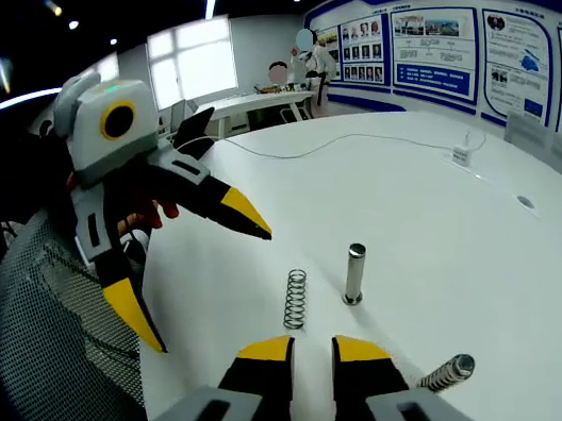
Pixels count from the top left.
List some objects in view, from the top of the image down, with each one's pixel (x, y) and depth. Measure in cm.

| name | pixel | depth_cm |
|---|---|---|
| white desk | [225, 108] | 166.6 |
| white power adapter | [462, 153] | 36.9 |
| silver metal pin | [352, 295] | 17.2 |
| metal spring | [294, 318] | 17.0 |
| metal spring | [457, 370] | 7.9 |

